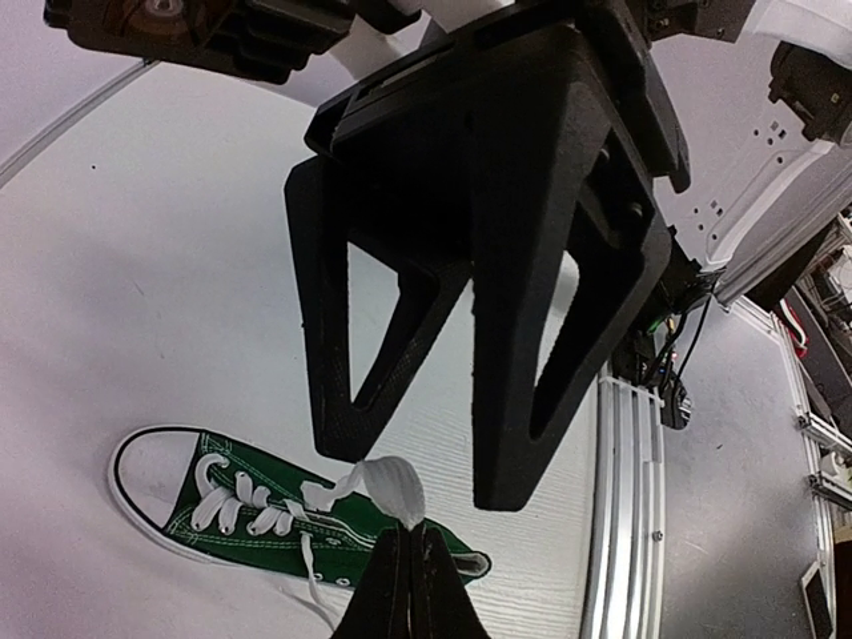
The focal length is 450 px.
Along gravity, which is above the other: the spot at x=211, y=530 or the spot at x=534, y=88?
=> The spot at x=534, y=88
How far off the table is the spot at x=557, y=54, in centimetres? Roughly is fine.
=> ~32 centimeters
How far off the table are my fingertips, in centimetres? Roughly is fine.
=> ~24 centimeters
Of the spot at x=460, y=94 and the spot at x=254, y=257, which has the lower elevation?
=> The spot at x=254, y=257
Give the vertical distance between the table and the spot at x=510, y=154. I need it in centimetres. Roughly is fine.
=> ~30 centimeters
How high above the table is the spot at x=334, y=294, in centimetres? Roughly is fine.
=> ~25 centimeters
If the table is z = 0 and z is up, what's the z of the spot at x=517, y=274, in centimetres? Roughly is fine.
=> ~29 centimeters
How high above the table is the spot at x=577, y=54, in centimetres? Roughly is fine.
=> ~32 centimeters
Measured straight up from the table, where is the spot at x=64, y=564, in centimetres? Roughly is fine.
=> ~0 centimeters
